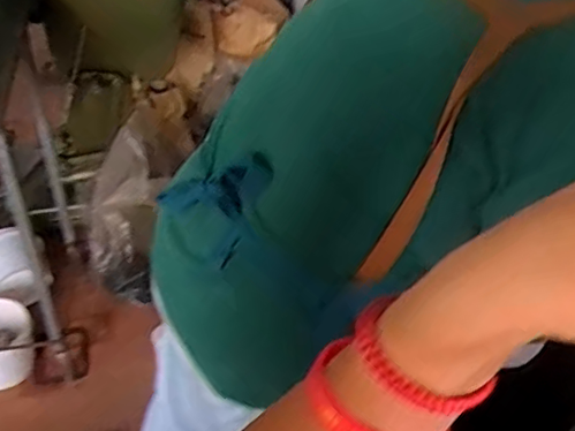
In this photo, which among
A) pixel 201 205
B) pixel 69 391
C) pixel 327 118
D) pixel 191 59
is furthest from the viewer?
pixel 191 59

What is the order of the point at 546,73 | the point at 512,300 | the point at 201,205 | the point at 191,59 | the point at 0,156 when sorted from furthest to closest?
the point at 191,59 > the point at 0,156 > the point at 201,205 > the point at 546,73 > the point at 512,300

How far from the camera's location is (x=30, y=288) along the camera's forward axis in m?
1.77

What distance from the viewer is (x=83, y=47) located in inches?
63.30

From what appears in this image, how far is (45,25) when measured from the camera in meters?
1.47

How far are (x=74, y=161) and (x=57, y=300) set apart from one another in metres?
0.48

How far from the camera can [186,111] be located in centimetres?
209.8

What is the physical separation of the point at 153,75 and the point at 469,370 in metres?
1.82

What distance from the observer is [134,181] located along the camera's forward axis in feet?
5.45

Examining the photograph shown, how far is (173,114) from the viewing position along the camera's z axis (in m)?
2.07

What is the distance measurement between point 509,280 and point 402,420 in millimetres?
90

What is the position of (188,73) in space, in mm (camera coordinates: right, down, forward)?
(-298, -428, 1930)

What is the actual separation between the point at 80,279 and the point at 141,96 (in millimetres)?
610

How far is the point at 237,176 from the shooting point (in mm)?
665

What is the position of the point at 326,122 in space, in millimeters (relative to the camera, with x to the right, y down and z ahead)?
(38, -91, 634)

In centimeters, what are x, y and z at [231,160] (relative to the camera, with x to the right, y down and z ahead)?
(-5.9, -5.7, 67.3)

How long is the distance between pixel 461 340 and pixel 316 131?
0.45 m

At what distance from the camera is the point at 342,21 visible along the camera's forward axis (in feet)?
2.02

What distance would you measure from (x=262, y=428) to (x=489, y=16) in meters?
0.40

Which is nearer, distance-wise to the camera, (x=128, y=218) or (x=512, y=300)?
(x=512, y=300)

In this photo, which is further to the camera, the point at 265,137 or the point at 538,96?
the point at 265,137

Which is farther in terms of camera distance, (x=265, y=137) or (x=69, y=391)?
(x=69, y=391)

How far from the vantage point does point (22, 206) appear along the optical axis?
6.827 ft
